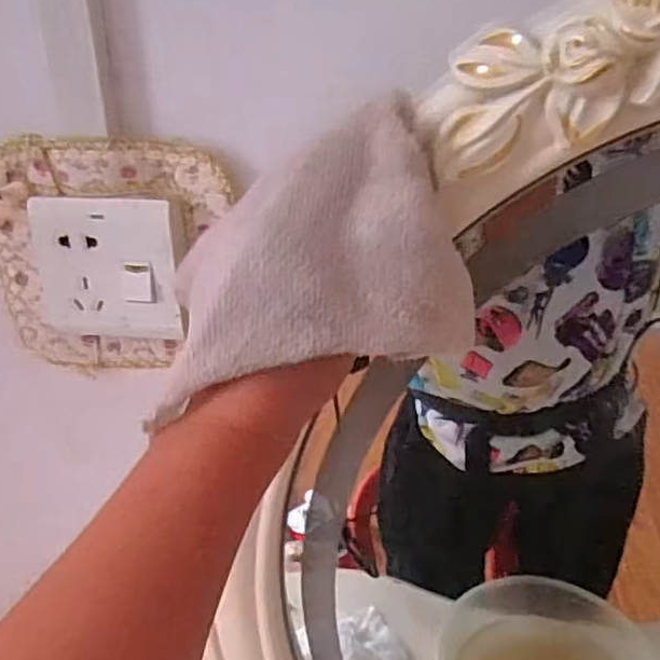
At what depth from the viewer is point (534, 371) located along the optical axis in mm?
701

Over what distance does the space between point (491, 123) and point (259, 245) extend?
0.309 feet

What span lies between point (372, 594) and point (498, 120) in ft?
2.671

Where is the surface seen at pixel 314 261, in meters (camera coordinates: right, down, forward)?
(-0.006, -0.024, 0.243)

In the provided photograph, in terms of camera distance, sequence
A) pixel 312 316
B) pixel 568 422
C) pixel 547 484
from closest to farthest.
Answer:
1. pixel 312 316
2. pixel 568 422
3. pixel 547 484

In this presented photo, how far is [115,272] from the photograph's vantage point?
1.302 ft

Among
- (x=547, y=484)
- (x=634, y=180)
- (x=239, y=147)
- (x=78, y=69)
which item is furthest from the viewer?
(x=547, y=484)

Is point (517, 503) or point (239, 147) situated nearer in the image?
point (239, 147)

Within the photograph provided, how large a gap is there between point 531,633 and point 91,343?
2.212 feet

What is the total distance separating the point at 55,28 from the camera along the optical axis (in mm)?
356

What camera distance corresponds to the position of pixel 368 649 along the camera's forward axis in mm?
829

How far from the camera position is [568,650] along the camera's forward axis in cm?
82.7

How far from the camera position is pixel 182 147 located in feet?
1.220

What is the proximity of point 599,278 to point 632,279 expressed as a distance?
0.033m

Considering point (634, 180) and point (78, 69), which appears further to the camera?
point (634, 180)

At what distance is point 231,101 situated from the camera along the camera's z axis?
39.3 centimetres

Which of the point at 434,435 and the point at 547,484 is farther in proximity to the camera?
the point at 547,484

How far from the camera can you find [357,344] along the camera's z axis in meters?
0.240

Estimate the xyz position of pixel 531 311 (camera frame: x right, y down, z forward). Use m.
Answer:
(0.192, -0.018, 0.660)

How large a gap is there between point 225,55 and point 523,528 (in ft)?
2.751

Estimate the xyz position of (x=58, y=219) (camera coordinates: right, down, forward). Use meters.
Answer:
(-0.154, -0.063, 0.387)

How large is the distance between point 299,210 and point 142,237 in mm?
167

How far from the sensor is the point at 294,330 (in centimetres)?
23.7
